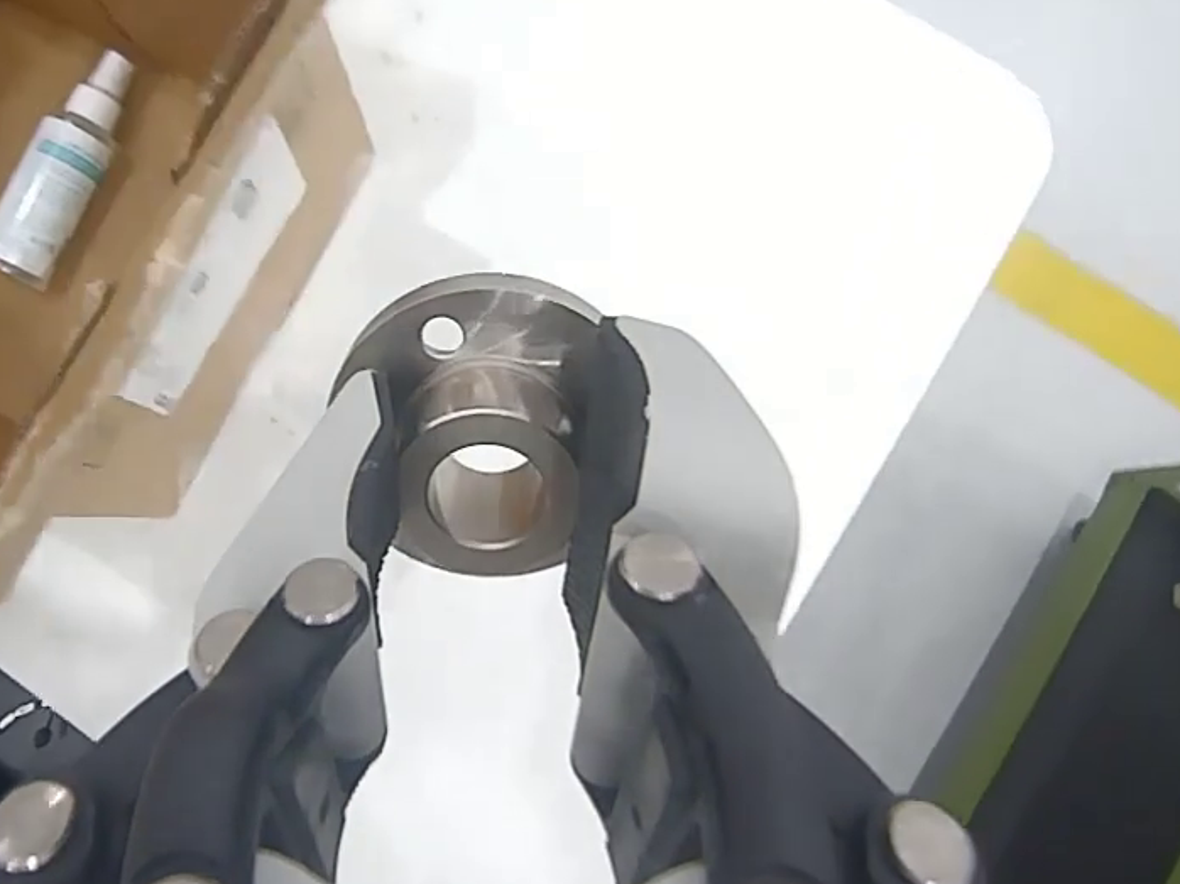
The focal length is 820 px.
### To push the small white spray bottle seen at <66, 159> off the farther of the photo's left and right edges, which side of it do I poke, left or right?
Left.

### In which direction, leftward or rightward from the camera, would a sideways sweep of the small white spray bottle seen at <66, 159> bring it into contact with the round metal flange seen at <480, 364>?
Rightward.

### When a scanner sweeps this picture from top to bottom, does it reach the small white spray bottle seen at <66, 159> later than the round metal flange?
No.

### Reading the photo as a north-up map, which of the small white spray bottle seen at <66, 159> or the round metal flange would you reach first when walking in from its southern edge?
The round metal flange.

